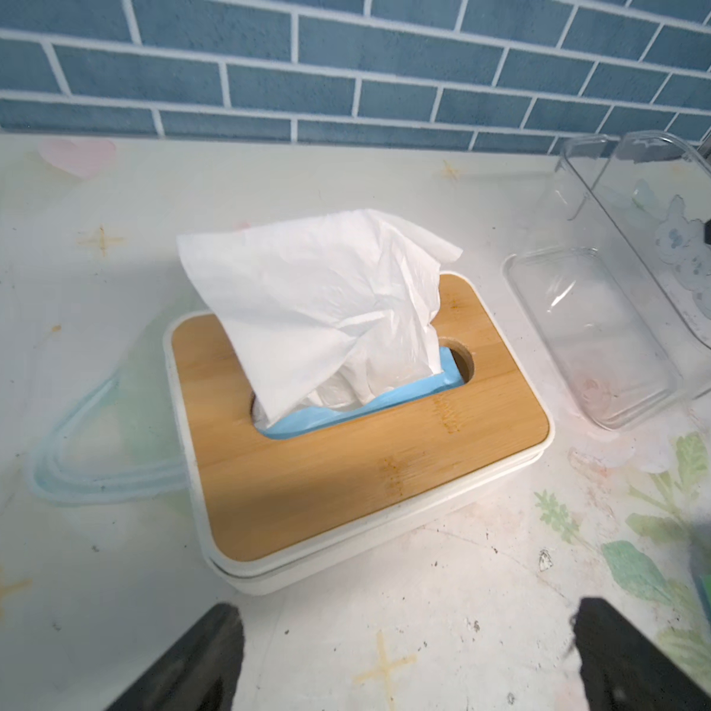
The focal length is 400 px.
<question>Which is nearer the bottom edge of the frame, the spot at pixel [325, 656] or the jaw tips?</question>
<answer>the spot at pixel [325, 656]</answer>
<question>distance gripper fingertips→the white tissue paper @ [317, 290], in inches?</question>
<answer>3.7 inches</answer>
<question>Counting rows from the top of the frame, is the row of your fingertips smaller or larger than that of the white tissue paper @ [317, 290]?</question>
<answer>larger</answer>
